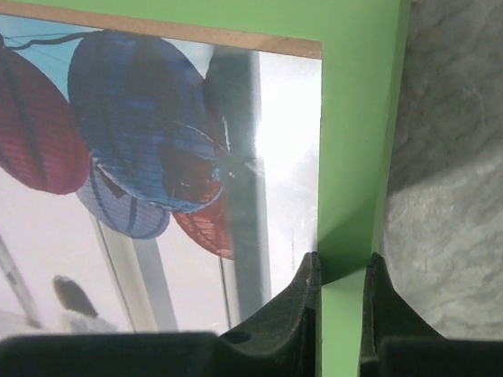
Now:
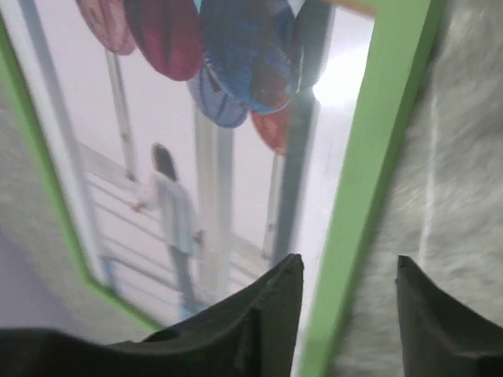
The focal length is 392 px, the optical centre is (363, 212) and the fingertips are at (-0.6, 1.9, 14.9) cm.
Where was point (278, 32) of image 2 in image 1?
[185, 104]
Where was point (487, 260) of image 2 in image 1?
[465, 305]
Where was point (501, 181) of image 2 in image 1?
[458, 227]
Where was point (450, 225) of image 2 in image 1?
[418, 281]
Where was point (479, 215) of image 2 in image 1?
[444, 263]
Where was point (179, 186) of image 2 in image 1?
[103, 321]
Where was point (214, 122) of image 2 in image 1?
[126, 235]
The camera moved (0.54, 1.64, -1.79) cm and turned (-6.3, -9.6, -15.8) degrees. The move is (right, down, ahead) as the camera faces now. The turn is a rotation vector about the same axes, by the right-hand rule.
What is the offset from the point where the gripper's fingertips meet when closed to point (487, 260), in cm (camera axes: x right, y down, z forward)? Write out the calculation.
Match in image 1: (465, 305)
Lens distortion: small
Corrected for the turn = (465, 305) rotated by (6.3, 9.6, 15.8) degrees = (510, 299)
Shift in y = 299 - 260 = 39 px
Pixels from centre = 299 - 212 = 87 px
Depth = (focal length × move down - pixels from centre × move ahead) / shift = (392 × 1.64 - 87 × (-1.79)) / 39 = (642.88 - (-155.73)) / 39 = 798.61 / 39 = 20.5 cm
Right of the camera = (x - centre x) × depth / focal length = (487 - 363) × 20.5 / 392 = 6.5 cm
Down from the camera = (y - centre y) × depth / focal length = (260 - 212) × 20.5 / 392 = 2.5 cm
Offset = (right, down, depth) - fingertips = (6.5, 2.5, 20.5) - (-0.6, 1.9, 14.9) = (7.1, 0.6, 5.6) cm
Between the fingers? no
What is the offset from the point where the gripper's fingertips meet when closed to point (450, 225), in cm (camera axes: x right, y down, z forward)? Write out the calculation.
Match in image 1: (418, 281)
Lens distortion: small
Corrected for the turn = (418, 281) rotated by (6.3, 9.6, 15.8) degrees = (469, 261)
Shift in y = 261 - 225 = 36 px
Pixels from centre = 261 - 212 = 49 px
Depth = (focal length × move down - pixels from centre × move ahead) / shift = (392 × 1.64 - 49 × (-1.79)) / 36 = (642.88 - (-87.71)) / 36 = 730.59 / 36 = 20.3 cm
Right of the camera = (x - centre x) × depth / focal length = (450 - 363) × 20.3 / 392 = 4.5 cm
Down from the camera = (y - centre y) × depth / focal length = (225 - 212) × 20.3 / 392 = 0.7 cm
Offset = (right, down, depth) - fingertips = (4.5, 0.7, 20.3) - (-0.6, 1.9, 14.9) = (5.1, -1.2, 5.4) cm
Between the fingers? no
